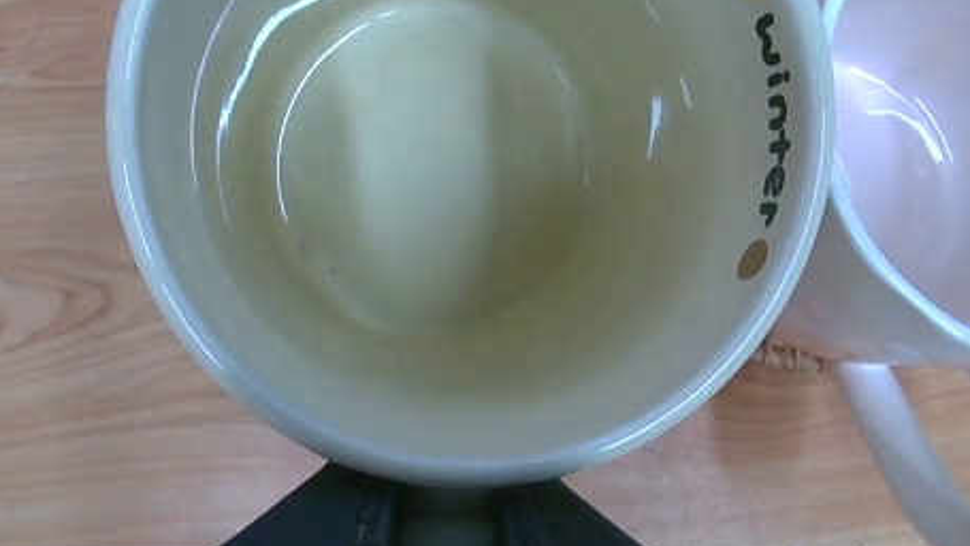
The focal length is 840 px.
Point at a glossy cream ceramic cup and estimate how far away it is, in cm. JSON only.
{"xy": [685, 233], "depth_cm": 11.5}
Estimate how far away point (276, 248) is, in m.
0.132
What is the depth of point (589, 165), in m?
0.141
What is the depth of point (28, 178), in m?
0.223
